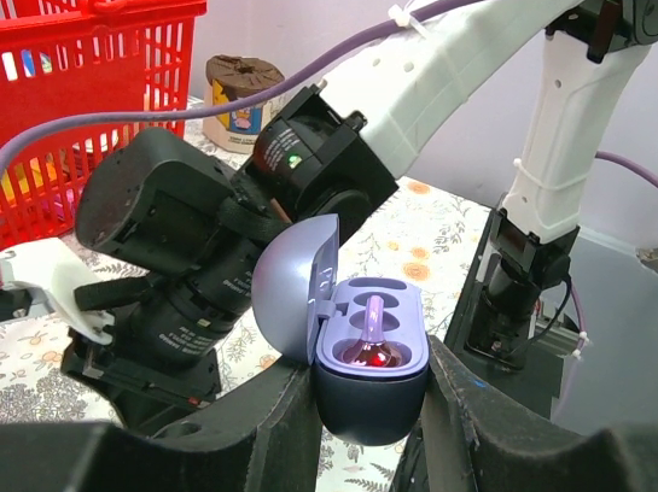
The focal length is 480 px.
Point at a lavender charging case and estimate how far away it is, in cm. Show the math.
Pixel: (309, 316)
Edge pixels: (285, 230), (415, 421)
Span in the image = sqrt((415 - 285)^2 + (421 - 230)^2) = 231 px
True span: about 5.6 cm
Depth = focal length * true span / span in the image = 480 * 5.6 / 231 = 11.6 cm
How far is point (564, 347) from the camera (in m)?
0.570
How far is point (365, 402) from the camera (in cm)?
10.5
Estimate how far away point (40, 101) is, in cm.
42.1
